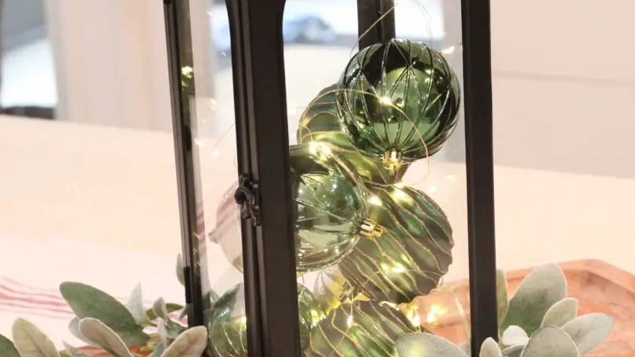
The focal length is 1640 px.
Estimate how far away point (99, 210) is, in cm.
173.0
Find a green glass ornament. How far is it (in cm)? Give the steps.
Location: (398, 102)
Endpoints: (396, 39), (399, 167)
Span in the image = sqrt((399 - 396)^2 + (167 - 39)^2) = 128 px
Physical span: about 8.4 cm
Depth = focal length * physical span / span in the image = 1640 * 8.4 / 128 = 107.6 cm
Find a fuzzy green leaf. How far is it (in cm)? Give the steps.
Location: (102, 311)
Endpoints: (61, 283), (146, 340)
Span in the image = sqrt((146 - 61)^2 + (340 - 283)^2) = 102 px
Physical span: about 7.5 cm
Depth = focal length * physical span / span in the image = 1640 * 7.5 / 102 = 120.6 cm
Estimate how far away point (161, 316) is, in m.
1.235
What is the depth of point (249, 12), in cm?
101.3
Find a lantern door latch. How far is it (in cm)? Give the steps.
Location: (248, 200)
Endpoints: (243, 174), (254, 225)
Span in the image = sqrt((254 - 243)^2 + (225 - 174)^2) = 52 px
Physical span: about 3.3 cm
Depth = focal length * physical span / span in the image = 1640 * 3.3 / 52 = 104.1 cm
